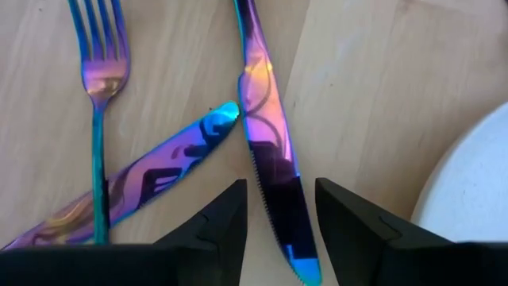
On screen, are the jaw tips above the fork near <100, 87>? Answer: No.
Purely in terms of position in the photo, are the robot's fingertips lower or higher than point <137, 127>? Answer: The robot's fingertips are lower in the photo.
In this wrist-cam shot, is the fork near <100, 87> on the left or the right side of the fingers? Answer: The fork near <100, 87>? left.
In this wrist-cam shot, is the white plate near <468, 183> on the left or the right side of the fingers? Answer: The white plate near <468, 183>? right.
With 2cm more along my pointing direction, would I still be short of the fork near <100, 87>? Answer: Yes.
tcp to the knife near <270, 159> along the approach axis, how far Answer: 15mm in the pointing direction.
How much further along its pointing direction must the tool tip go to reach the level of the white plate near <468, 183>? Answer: The white plate near <468, 183> is 16mm ahead.
